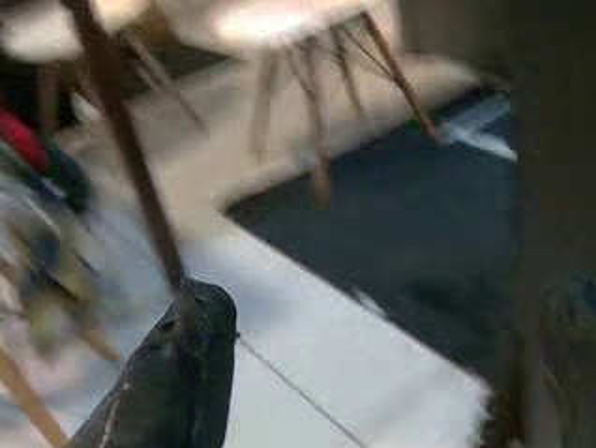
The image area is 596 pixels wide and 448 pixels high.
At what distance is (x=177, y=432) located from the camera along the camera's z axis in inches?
2.86

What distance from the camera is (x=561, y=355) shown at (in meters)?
0.098

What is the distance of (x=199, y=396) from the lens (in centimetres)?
8.0

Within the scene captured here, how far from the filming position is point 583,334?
3.53 inches

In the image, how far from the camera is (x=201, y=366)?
0.277 ft

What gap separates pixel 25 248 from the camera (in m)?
1.001

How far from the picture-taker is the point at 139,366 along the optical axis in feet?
0.286
